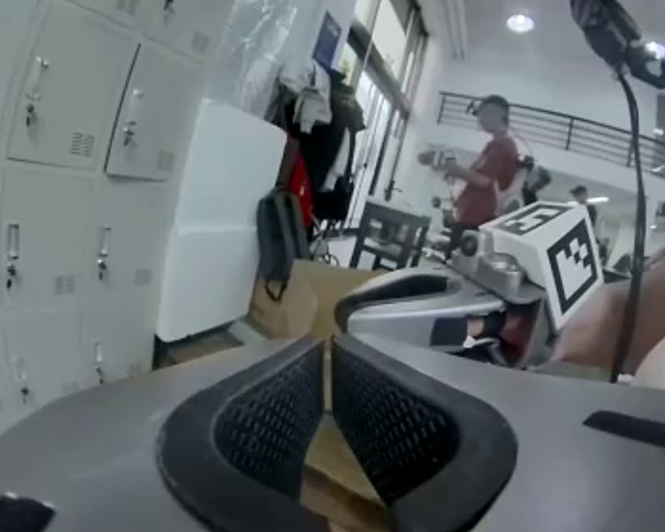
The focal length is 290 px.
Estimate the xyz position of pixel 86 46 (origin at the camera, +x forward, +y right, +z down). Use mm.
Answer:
(487, -695, -562)

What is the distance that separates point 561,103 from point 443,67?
2555 millimetres

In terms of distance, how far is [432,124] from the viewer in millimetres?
5385

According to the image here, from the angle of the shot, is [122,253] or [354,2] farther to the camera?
[354,2]

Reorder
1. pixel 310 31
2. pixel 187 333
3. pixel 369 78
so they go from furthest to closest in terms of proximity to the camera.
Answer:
pixel 369 78 > pixel 310 31 > pixel 187 333

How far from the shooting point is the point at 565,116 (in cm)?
413.1

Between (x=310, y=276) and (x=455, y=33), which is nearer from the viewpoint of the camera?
(x=310, y=276)

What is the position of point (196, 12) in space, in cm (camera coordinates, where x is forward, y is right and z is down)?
(68.3, -48.1, -85.1)

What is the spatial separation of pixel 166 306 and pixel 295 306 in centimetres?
54.1

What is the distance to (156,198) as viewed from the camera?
0.925 m

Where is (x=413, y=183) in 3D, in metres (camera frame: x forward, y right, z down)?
(5.501, 1.642, -1.616)

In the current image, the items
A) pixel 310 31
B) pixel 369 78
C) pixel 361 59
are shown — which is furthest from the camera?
pixel 369 78

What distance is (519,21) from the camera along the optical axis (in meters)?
3.346

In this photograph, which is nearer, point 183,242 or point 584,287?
point 584,287

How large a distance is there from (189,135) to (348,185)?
1510 mm

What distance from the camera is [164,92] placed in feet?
2.478

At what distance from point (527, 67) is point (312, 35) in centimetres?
517.5

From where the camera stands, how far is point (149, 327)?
112.3 centimetres

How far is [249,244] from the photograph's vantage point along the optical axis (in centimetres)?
137.6

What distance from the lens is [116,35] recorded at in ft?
1.751

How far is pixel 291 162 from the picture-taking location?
4.878ft

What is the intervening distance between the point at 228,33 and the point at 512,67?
239.19 inches

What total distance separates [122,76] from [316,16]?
1.790 meters
